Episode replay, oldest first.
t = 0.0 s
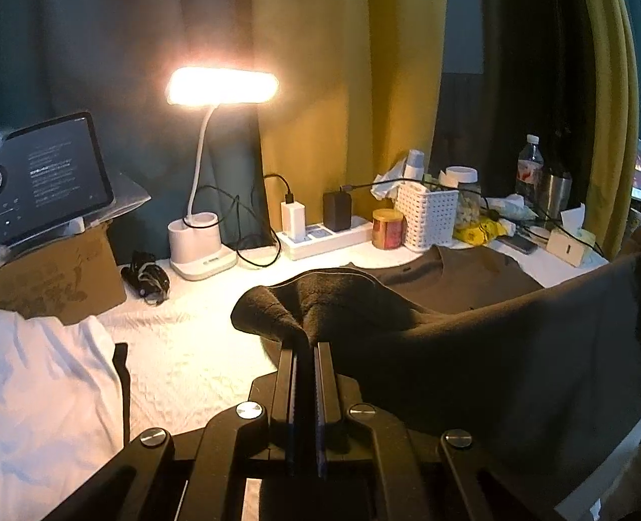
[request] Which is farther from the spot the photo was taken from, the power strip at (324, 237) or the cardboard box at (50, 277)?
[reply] power strip
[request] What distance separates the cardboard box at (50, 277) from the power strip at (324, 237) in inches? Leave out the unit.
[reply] 17.2
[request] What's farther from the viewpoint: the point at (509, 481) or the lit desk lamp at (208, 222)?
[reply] lit desk lamp at (208, 222)
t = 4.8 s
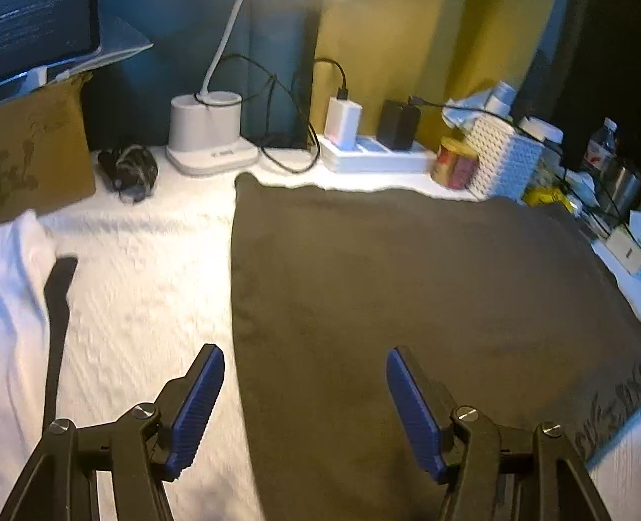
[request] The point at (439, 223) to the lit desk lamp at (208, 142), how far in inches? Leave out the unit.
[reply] 11.0
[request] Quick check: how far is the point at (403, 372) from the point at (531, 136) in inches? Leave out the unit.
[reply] 17.0
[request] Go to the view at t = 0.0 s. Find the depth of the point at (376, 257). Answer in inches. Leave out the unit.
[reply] 20.9
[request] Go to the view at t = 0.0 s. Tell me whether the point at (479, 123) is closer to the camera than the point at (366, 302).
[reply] No
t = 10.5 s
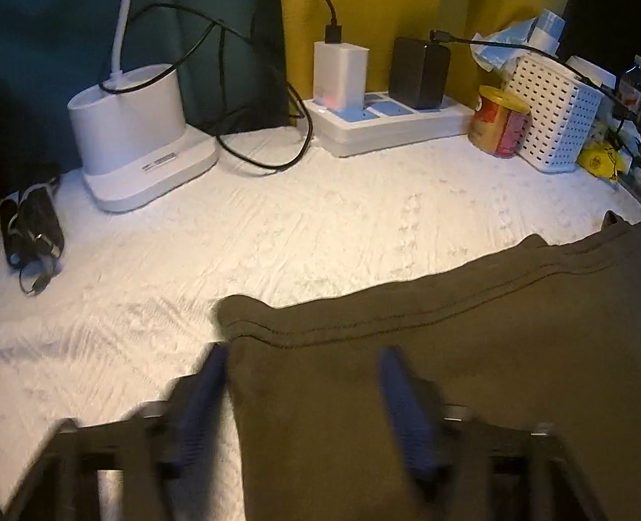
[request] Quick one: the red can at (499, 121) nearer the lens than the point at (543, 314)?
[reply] No
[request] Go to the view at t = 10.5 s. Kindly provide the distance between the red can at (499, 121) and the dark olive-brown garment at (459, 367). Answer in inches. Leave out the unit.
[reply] 9.8
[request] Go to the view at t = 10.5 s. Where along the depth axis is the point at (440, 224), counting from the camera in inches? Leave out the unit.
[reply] 7.4
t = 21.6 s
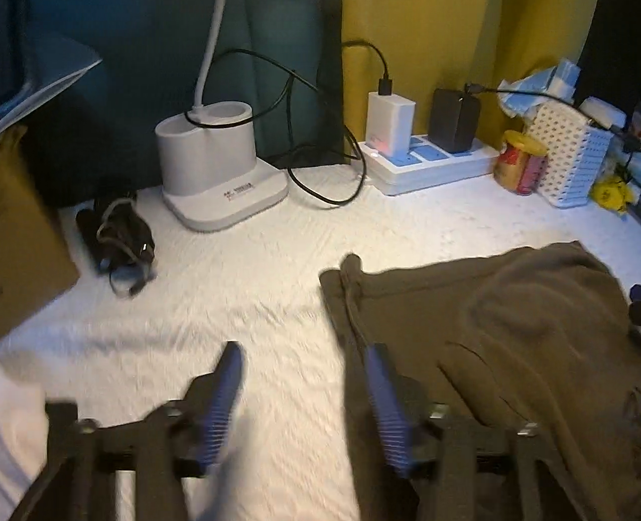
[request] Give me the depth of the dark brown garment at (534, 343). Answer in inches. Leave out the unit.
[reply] 5.9
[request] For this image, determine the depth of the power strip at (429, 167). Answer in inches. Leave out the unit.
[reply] 11.0
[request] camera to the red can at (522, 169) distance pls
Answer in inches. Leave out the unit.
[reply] 11.3
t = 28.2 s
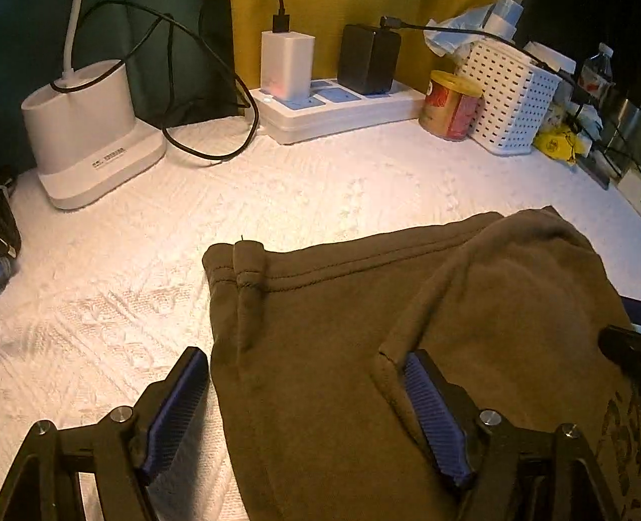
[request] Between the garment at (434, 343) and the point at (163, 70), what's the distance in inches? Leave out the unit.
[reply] 11.0
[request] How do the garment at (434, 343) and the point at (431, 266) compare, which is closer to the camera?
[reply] garment at (434, 343)
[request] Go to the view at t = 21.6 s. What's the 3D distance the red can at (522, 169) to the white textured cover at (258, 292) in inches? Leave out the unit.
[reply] 12.3
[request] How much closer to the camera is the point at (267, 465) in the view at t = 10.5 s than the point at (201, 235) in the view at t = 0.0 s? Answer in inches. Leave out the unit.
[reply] 15.3
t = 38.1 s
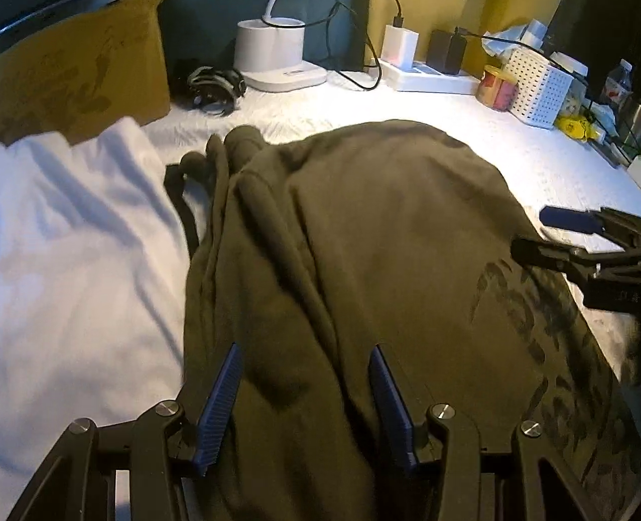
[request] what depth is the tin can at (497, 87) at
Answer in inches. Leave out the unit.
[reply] 14.1
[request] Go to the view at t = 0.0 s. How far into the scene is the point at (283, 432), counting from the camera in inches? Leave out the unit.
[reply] 2.8
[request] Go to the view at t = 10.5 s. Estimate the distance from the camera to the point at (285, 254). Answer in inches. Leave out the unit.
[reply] 6.3
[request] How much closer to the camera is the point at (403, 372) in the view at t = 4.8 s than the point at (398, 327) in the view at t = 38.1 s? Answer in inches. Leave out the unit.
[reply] 1.5
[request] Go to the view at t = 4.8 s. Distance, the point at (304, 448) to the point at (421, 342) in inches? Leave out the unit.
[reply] 4.3
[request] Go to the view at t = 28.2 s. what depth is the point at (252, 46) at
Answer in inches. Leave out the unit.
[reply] 8.3
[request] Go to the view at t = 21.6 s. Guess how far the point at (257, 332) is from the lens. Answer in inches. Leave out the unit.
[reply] 6.8
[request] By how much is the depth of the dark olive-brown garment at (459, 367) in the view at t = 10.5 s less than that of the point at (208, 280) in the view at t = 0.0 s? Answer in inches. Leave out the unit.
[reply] 13.4
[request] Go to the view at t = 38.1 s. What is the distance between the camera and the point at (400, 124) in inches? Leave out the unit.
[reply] 8.9
